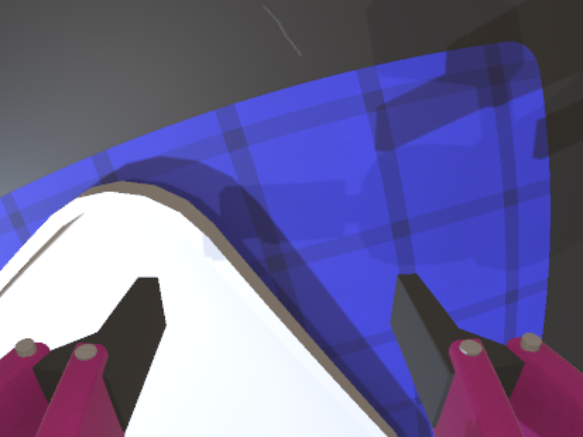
Query: Please report the distance between the lens and the tray at [211, 377]. Use inches.
Result: 7.3 in from the camera.
Query: For this image, determine the depth of point [57, 261]. Use inches.
Result: About 6.2 in from the camera.
Query: Let me know the depth of point [479, 293]. Use inches.
Result: Roughly 7.0 in from the viewpoint.
Query: Camera distance of point [328, 168] (inches)?
Result: I'd say 6.0 in.
Query: Estimate the camera's range to point [484, 254]. Use inches.
Result: Point [484, 254] sits about 6.7 in away.
Query: Could you tell me how far apart point [400, 355] and the tray at [211, 377] really are (inches)?
Result: My estimate is 3.8 in.
Query: Depth reading at point [400, 355] (inches)?
Result: 7.4 in or so.
